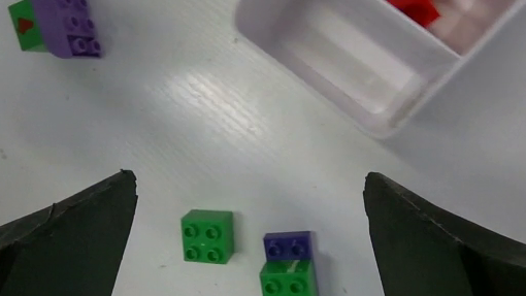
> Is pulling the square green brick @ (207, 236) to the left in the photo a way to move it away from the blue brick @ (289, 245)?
yes
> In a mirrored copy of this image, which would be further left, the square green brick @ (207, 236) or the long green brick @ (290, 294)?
the long green brick
